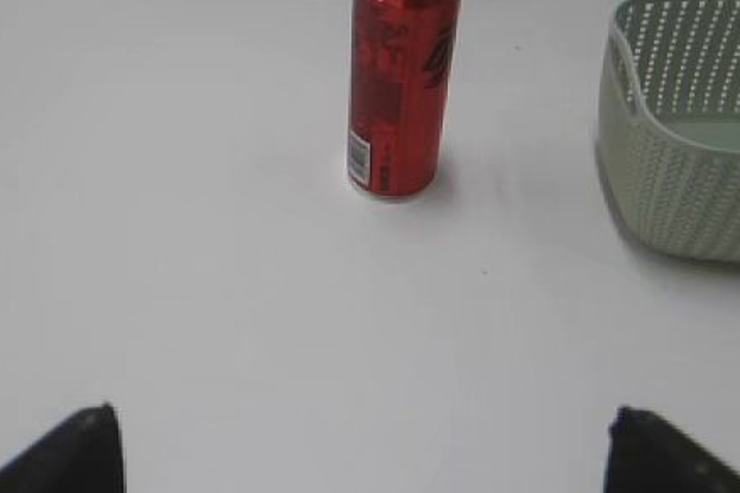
| required lateral move for the can located at column 402, row 68 | right |
| approach-axis distance from fingertips to the can located at column 402, row 68 | 34.7 centimeters |
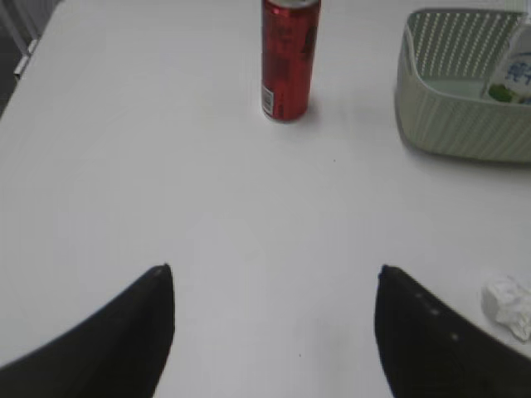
| required lateral move for the milk located at column 512, row 75 | right |
| approach-axis distance from fingertips to the milk located at column 512, row 75 | 36.2 centimeters |
